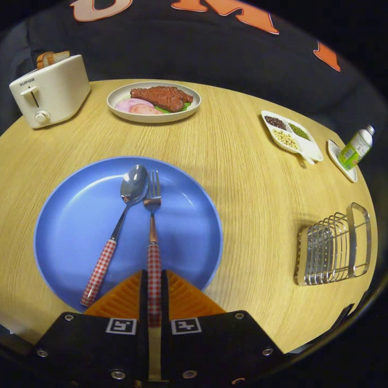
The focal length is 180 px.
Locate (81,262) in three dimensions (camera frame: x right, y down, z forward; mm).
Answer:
(-119, 86, 150)

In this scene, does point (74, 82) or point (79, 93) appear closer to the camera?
point (74, 82)

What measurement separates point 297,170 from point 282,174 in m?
0.050

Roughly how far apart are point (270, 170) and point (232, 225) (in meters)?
0.142

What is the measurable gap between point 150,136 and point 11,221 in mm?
282

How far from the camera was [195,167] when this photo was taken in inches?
10.28

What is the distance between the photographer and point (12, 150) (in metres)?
0.219

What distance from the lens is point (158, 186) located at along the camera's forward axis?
0.684 ft

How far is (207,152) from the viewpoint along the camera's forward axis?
283 mm

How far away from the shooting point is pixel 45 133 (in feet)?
0.842

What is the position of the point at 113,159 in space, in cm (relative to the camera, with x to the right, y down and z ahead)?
(-9.7, -5.0, 19.6)

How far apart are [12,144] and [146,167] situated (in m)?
0.365

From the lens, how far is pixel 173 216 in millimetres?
203

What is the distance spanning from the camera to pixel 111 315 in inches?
2.53

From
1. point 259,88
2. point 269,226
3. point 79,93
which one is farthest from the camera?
point 259,88

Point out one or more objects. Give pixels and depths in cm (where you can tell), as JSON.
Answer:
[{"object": "table", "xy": [246, 177], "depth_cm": 26.8}, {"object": "small bottle", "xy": [356, 147]}, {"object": "fork", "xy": [153, 237]}, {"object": "blue plate", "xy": [74, 227], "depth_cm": 16.8}]

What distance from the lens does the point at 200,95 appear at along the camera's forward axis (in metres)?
0.413

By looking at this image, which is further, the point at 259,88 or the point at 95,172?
the point at 259,88
